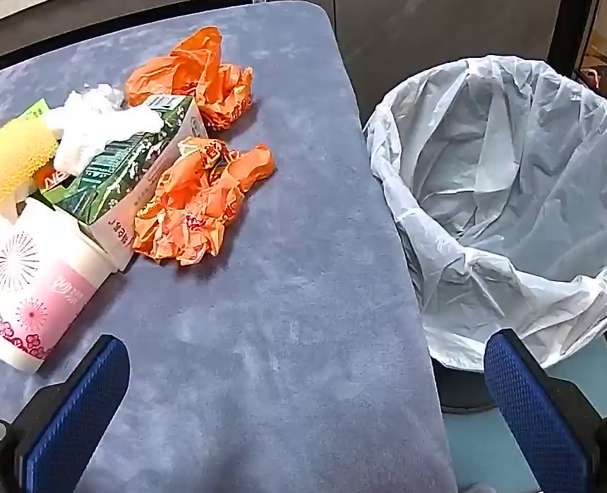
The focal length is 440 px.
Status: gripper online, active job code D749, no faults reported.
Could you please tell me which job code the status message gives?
The active job code is D749.
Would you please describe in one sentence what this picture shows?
A gripper's two blue-padded jaws are in front of a grey-blue surface holding crumpled orange wrappers, a carton, paper cups and other litter, with a lined bin to the right.
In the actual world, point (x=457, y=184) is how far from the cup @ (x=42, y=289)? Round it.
0.41m
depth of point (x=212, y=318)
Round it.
0.24m
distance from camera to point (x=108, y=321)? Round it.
0.24m
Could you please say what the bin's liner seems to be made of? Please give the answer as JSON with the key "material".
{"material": "thin plastic"}
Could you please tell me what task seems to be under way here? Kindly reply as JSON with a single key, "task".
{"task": "clearing rubbish off the table, probably into the bin"}
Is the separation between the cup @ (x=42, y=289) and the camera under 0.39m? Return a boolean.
true
